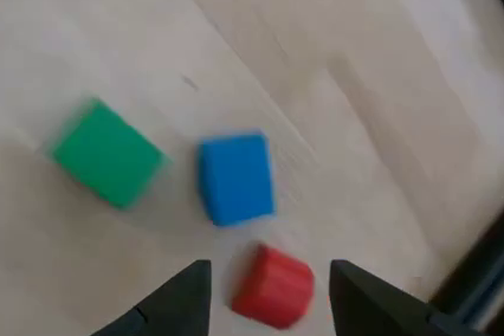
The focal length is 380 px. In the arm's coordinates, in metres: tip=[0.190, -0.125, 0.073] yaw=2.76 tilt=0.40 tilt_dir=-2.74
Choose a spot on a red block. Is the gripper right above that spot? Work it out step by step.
Red block: pixel (275, 286)
Spot straight below the gripper: (204, 233)
Error right in the image ≈ 0.030 m
Error up in the image ≈ -0.024 m
Image right, in the arm's axes = (cos(yaw), sin(yaw)) = (cos(2.76), sin(2.76)) = (-0.928, 0.372)
Image up, in the arm's axes = (-sin(yaw), cos(yaw)) = (-0.372, -0.928)
Move = error right × image right + error up × image up = 0.030 × (-0.928, 0.372) + (-0.024) × (-0.372, -0.928) = (-0.019, 0.033) m
Goal = tip + move = (0.190, -0.125) + (-0.019, 0.033) = (0.171, -0.092) m
Length of the move = √((-0.019)² + 0.033²) = 0.038 m
Lined up (within 0.02 m)? 0.038 ≥ 0.02, so no
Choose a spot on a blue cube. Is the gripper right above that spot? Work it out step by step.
Blue cube: pixel (237, 178)
Spot straight below the gripper: (204, 233)
Error right in the image ≈ 0.011 m
Error up in the image ≈ 0.027 m
Image right, in the arm's axes = (cos(yaw), sin(yaw)) = (cos(2.76), sin(2.76)) = (-0.928, 0.372)
Image up, in the arm's axes = (-sin(yaw), cos(yaw)) = (-0.372, -0.928)
Move = error right × image right + error up × image up = 0.011 × (-0.928, 0.372) + 0.027 × (-0.372, -0.928) = (-0.020, -0.021) m
Goal = tip + move = (0.190, -0.125) + (-0.020, -0.021) = (0.170, -0.146) m
Length of the move = √((-0.020)² + (-0.021)²) = 0.029 m
Lined up (within 0.02 m)? 0.029 ≥ 0.02, so no
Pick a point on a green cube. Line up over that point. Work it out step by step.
Green cube: pixel (107, 153)
Spot straight below the gripper: (204, 233)
Error right in the image ≈ -0.045 m
Error up in the image ≈ 0.037 m
Image right, in the arm's axes = (cos(yaw), sin(yaw)) = (cos(2.76), sin(2.76)) = (-0.928, 0.372)
Image up, in the arm's axes = (-sin(yaw), cos(yaw)) = (-0.372, -0.928)
Move = error right × image right + error up × image up = -0.045 × (-0.928, 0.372) + 0.037 × (-0.372, -0.928) = (0.028, -0.051) m
Goal = tip + move = (0.190, -0.125) + (0.028, -0.051) = (0.218, -0.176) m
Length of the move = √(0.028² + (-0.051)²) = 0.058 m
Lined up before the move (within 0.02 m)? 0.058 ≥ 0.02, so no
